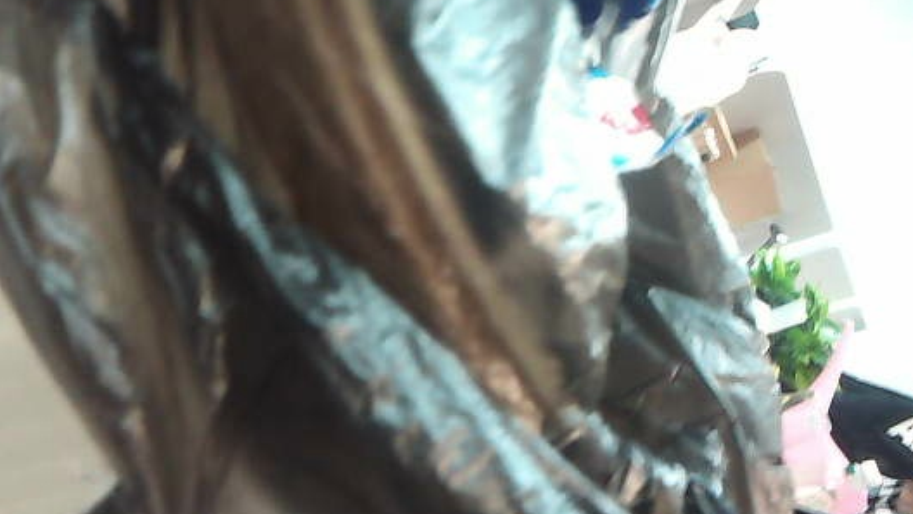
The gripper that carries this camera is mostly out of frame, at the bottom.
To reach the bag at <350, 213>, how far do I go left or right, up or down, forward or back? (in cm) Left: 0.8 cm / up: 2.9 cm / forward: 2.1 cm
